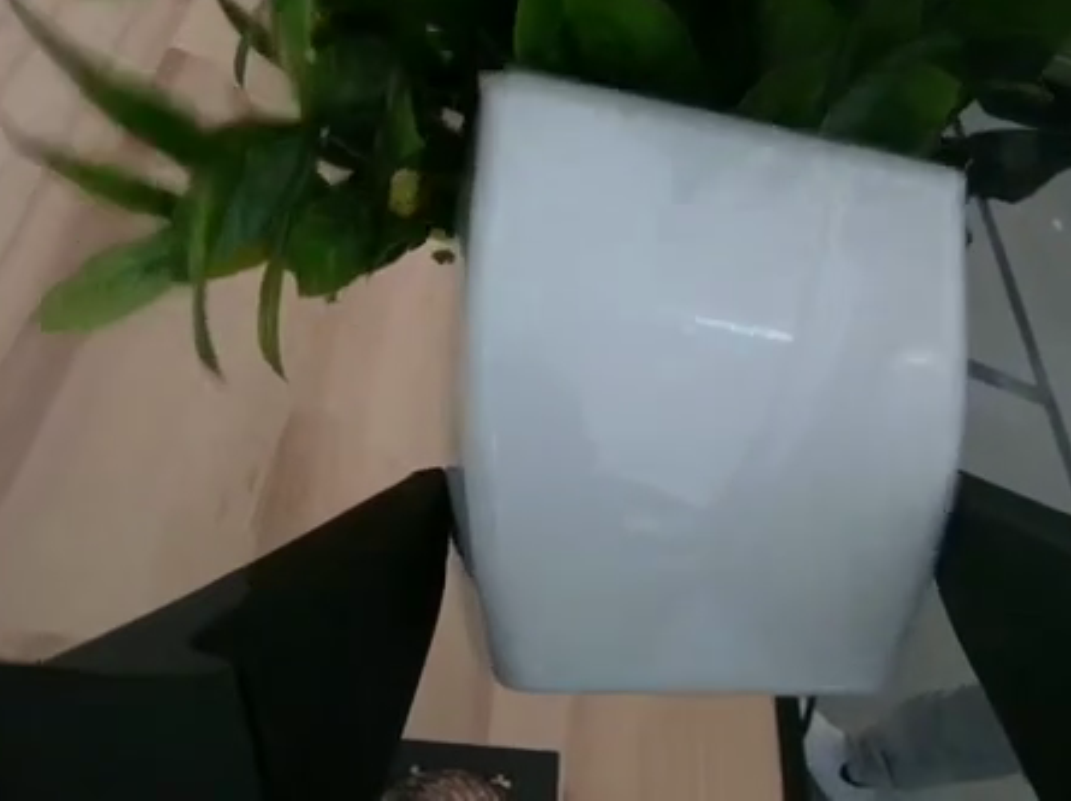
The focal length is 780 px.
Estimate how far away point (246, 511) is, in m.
0.419
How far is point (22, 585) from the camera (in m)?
0.357
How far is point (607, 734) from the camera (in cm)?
45.2
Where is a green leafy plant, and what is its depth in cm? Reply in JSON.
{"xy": [841, 34], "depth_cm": 9.7}
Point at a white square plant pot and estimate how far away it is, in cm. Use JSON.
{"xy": [718, 328], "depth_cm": 8.8}
